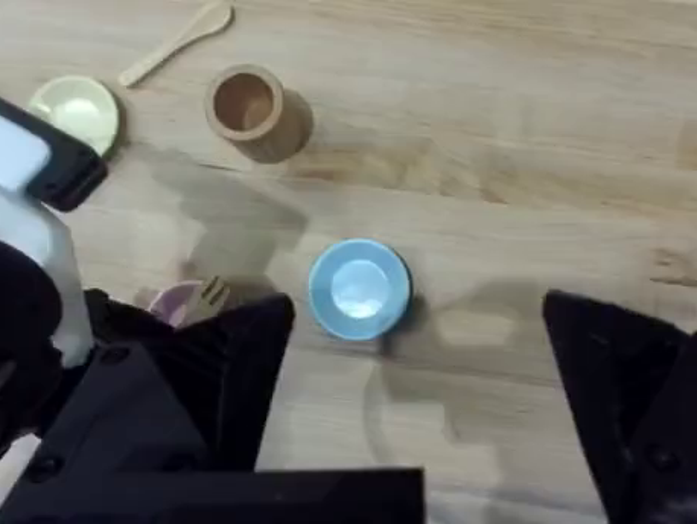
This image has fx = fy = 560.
the wooden cup near 259,115 - width: 53 mm.
grip width for the blue plate near 361,288: 78 mm.
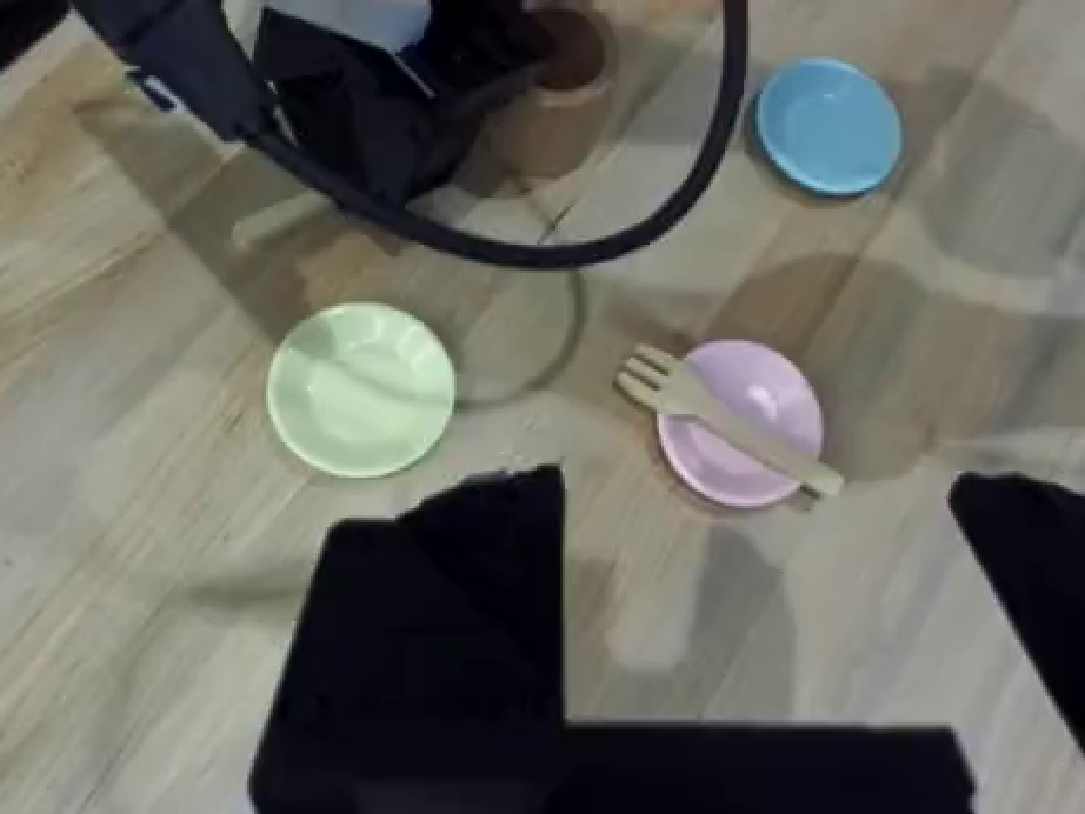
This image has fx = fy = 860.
the light-blue round plate near 827,114 - width: 78 mm.
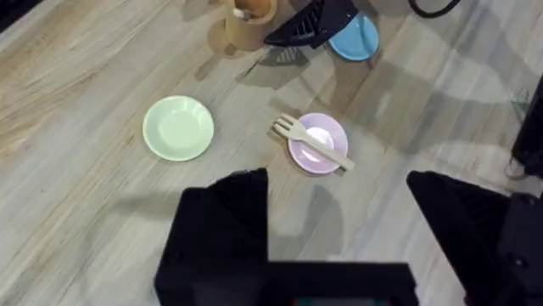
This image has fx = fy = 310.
the pale yellow-green plate near 178,121 - width: 79 mm.
